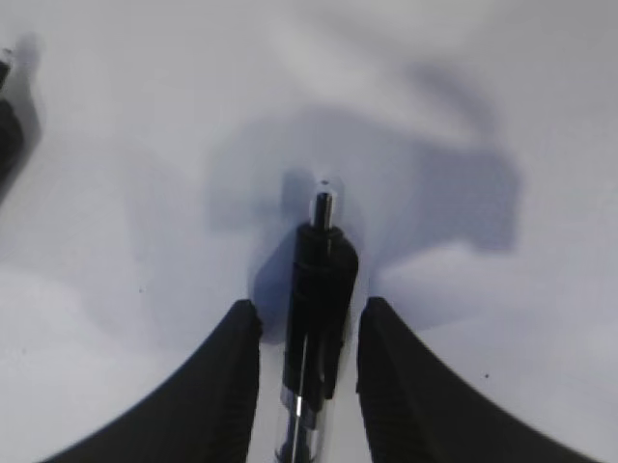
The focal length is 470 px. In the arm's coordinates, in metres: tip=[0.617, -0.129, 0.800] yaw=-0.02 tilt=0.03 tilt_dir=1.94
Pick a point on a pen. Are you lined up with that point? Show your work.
Pen: at (324, 270)
Going straight down, the gripper lands at: (306, 312)
Error right in the image: about 0.004 m
Error up in the image: about 0.014 m
Image right, in the arm's axes = (cos(yaw), sin(yaw)) = (cos(-0.02), sin(-0.02)) = (1.000, -0.020)
Image up, in the arm's axes = (-sin(yaw), cos(yaw)) = (0.020, 1.000)
Move = error right * image right + error up * image up = 0.004 * (1.000, -0.020) + 0.014 * (0.020, 1.000) = (0.004, 0.014) m
Goal = tip + move = (0.617, -0.129) + (0.004, 0.014) = (0.621, -0.115) m
Distance to move = sqrt(0.004^2 + 0.014^2) = 0.015 m
Lined up (within 0.02 m)? 0.015 < 0.02, so yes
